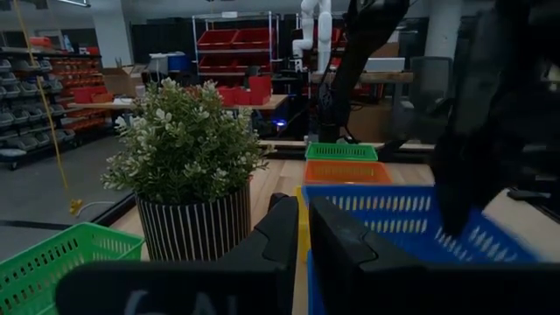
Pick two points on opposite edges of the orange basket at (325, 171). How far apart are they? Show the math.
Real size ~ 16.0 cm
Edge pixels: (305, 171), (388, 172)
Apparent size = sqrt((388 - 305)**2 + (172 - 171)**2) = 83 px
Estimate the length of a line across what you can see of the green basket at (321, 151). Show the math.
Real size ~ 15.6 cm
Edge pixels: (307, 150), (375, 153)
Apparent size = sqrt((375 - 307)**2 + (153 - 150)**2) = 68 px
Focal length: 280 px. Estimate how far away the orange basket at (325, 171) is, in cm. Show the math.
Distance = focal length * real size / apparent size = 280 * 16.0 / 83 = 54.0 cm
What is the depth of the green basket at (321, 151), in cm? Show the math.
Distance = focal length * real size / apparent size = 280 * 15.6 / 68 = 64.2 cm
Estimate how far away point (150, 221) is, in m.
0.307
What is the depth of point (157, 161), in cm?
27.5
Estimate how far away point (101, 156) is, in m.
3.119
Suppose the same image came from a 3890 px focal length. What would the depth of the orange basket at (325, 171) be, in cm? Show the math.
Distance = focal length * real size / apparent size = 3890 * 16.0 / 83 = 749.9 cm
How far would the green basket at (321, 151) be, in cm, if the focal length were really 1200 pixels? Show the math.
Distance = focal length * real size / apparent size = 1200 * 15.6 / 68 = 275.3 cm
